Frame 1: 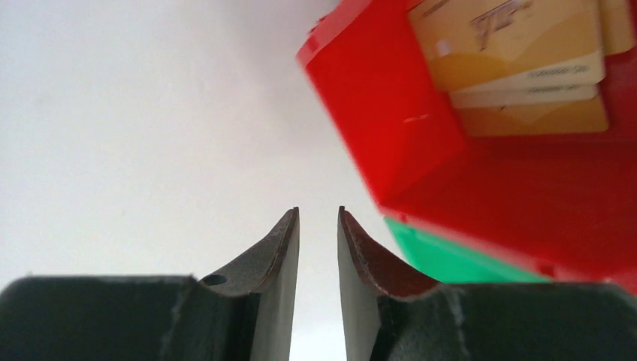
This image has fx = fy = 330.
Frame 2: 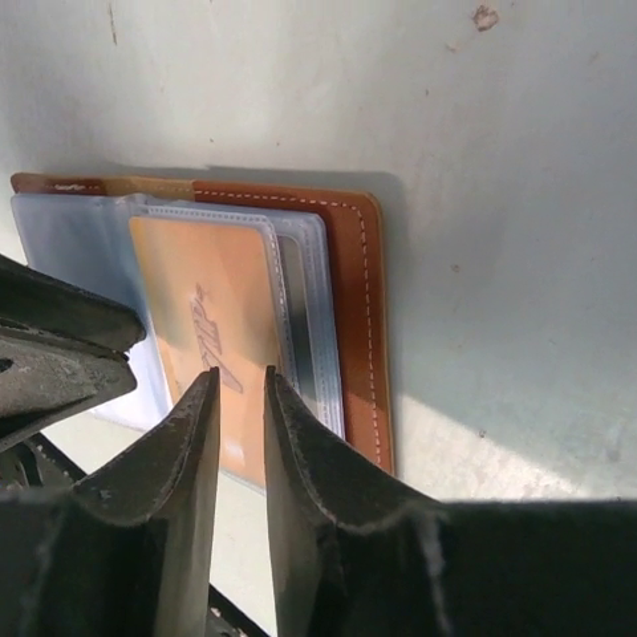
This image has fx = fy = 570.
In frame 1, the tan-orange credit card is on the right.
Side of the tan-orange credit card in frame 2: left.
